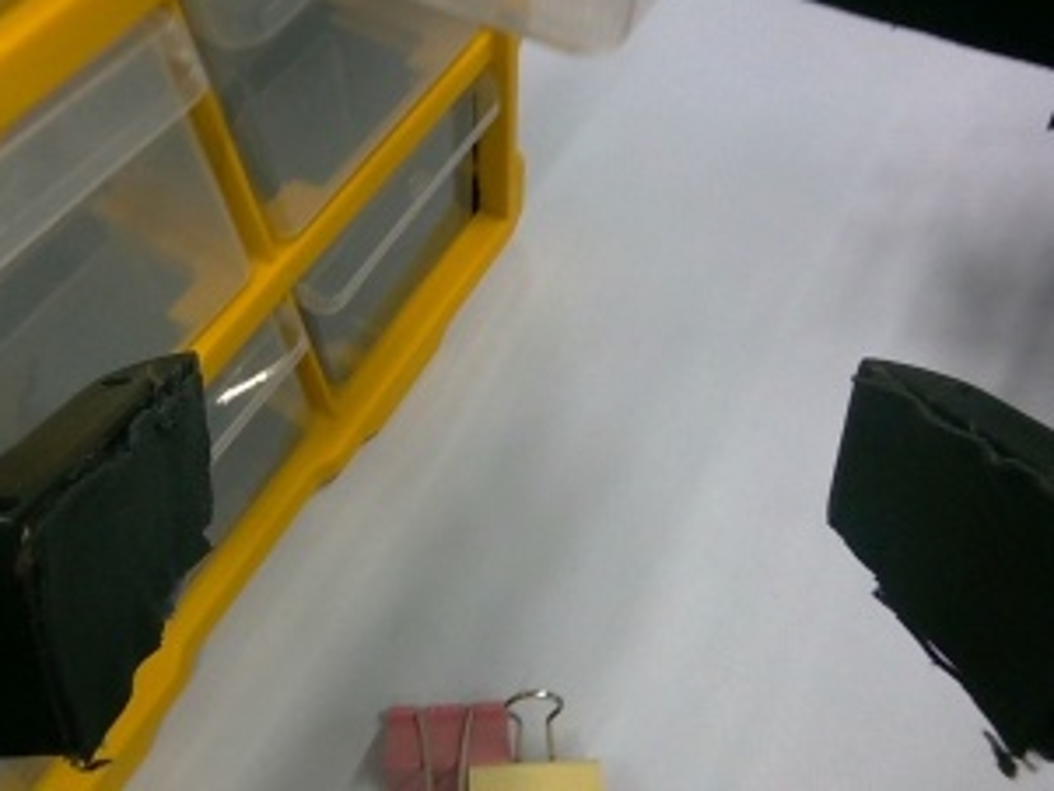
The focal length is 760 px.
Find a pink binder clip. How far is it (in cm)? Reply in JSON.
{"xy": [442, 740], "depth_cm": 24.9}
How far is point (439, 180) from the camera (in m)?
0.268
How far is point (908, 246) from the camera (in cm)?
35.8
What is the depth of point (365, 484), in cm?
31.0
